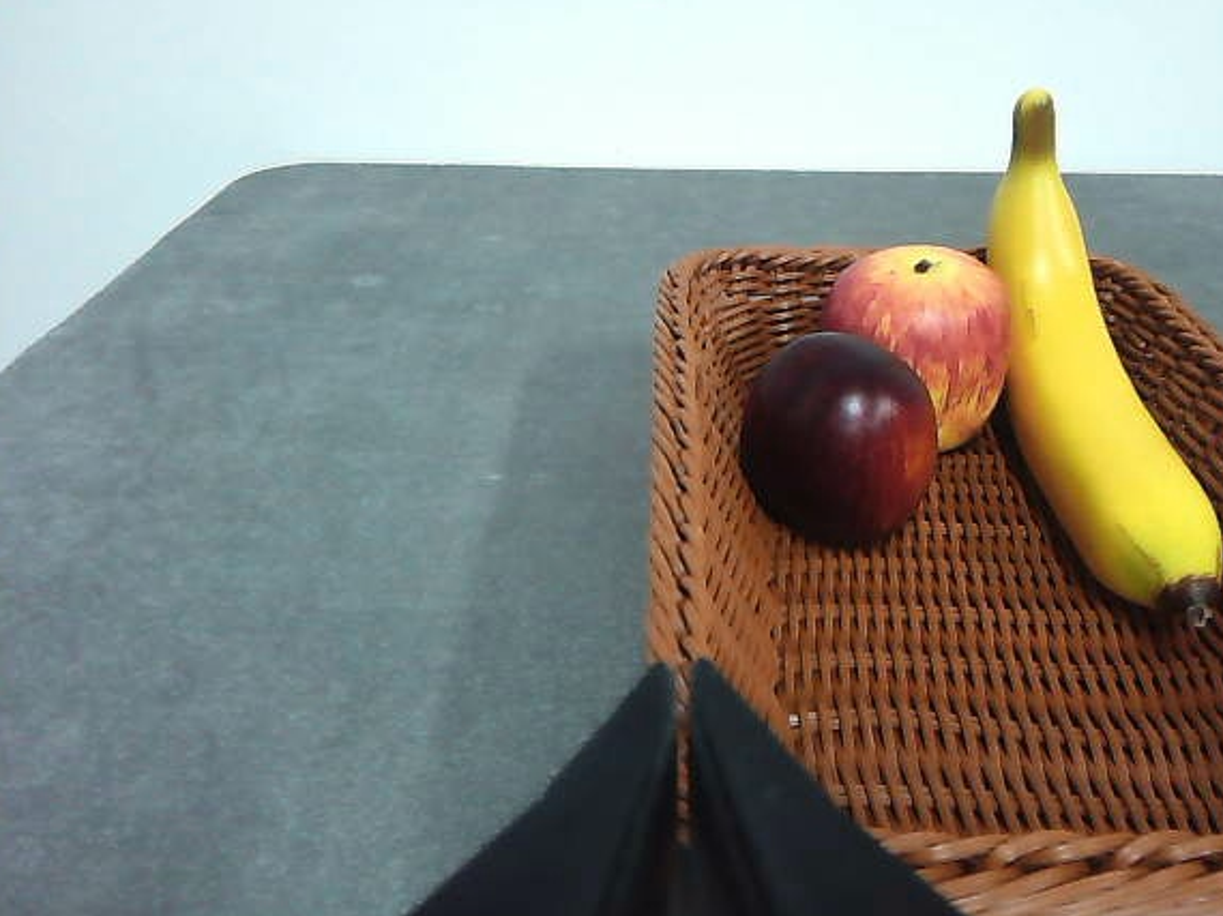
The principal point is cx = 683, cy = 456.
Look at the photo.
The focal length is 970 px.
Compute the position of the banana relative to the camera in cm. Axis convention: x right, y down, z forward.
13.3, 1.1, 29.5
What are the coordinates, in cm, of the red-yellow apple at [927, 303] in a camera-centered frame with axes x right, y down, z forward?
8.5, -5.3, 34.0
